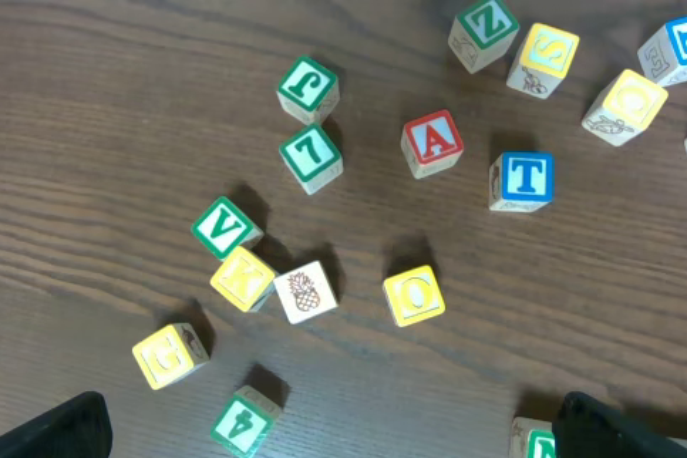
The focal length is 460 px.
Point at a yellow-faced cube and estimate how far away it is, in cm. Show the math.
Position in the image: (411, 289)
Endpoints: (388, 304), (438, 288)
Size in the image = sqrt((438 - 388)^2 + (304 - 288)^2) = 52 px
Actual size ≈ 3.1 cm
Distance from the camera = focal length * actual size / size in the image = 460 * 3.1 / 52 = 27.4 cm
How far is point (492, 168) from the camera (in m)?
0.299
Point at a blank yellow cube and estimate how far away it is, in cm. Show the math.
Position in the image: (171, 354)
Endpoints: (142, 369), (198, 338)
Size in the image = sqrt((198 - 142)^2 + (369 - 338)^2) = 64 px
Actual size ≈ 3.8 cm
Distance from the camera = focal length * actual size / size in the image = 460 * 3.8 / 64 = 27.3 cm
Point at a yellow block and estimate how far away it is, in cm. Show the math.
Position in the image: (549, 43)
Endpoints: (525, 42), (573, 58)
Size in the image = sqrt((573 - 525)^2 + (58 - 42)^2) = 51 px
Actual size ≈ 3.0 cm
Distance from the camera = focal length * actual size / size in the image = 460 * 3.0 / 51 = 27.1 cm
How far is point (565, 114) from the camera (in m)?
0.311
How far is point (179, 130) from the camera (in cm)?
33.1
